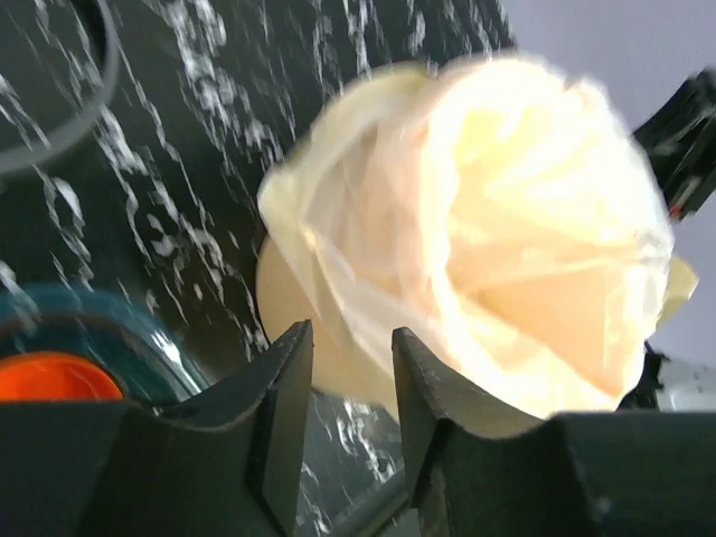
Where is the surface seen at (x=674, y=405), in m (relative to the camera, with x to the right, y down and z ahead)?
(0.377, 0.160, 0.517)

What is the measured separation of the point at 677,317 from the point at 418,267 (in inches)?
32.96

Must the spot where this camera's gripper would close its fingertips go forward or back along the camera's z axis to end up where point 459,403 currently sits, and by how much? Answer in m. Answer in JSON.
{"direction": "back", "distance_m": 0.071}

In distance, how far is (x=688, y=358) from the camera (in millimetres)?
823

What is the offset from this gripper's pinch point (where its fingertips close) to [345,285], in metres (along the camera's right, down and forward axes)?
(-0.005, -0.013, 0.059)

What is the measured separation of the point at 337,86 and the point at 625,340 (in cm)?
40.4

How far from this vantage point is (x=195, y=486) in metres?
0.053

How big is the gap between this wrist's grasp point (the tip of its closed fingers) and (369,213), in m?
0.087

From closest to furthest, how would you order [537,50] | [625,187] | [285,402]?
1. [285,402]
2. [625,187]
3. [537,50]

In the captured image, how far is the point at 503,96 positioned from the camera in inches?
9.96

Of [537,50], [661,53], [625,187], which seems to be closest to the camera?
[625,187]

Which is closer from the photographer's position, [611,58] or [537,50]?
[611,58]

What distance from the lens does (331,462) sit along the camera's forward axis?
433 millimetres

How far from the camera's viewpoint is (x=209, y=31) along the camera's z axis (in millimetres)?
430

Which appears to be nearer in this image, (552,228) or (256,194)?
(552,228)

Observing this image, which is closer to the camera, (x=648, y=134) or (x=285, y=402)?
(x=285, y=402)

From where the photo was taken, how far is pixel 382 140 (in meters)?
0.222

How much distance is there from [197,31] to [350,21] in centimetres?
20.9

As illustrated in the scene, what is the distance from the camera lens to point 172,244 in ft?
1.238

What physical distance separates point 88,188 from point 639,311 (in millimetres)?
421

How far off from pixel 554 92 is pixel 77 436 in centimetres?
31.0

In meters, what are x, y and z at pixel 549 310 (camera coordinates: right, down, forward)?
(0.136, 0.027, 0.311)

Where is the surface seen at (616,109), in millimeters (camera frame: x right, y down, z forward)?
(449, -285, 753)

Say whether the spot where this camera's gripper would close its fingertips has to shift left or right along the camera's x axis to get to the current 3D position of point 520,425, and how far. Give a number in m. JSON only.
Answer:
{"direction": "right", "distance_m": 0.017}

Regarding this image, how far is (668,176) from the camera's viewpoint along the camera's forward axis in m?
0.345

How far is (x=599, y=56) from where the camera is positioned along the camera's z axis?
743 millimetres

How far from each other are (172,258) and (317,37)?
317mm
